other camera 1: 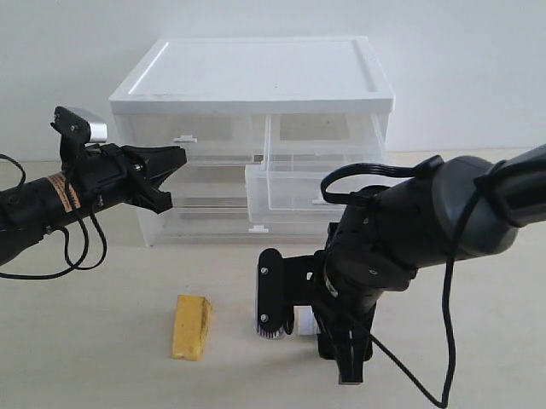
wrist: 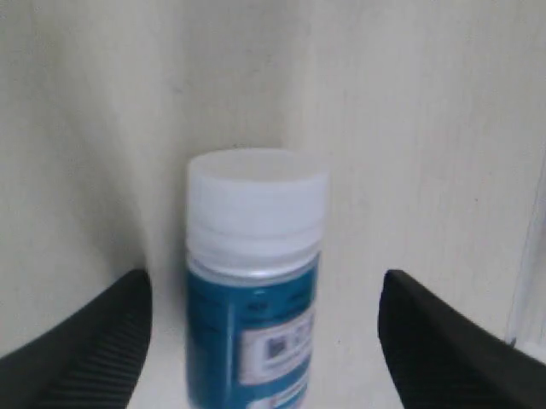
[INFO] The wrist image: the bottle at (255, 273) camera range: 9.8 cm.
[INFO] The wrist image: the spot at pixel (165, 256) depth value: 11.9 cm.
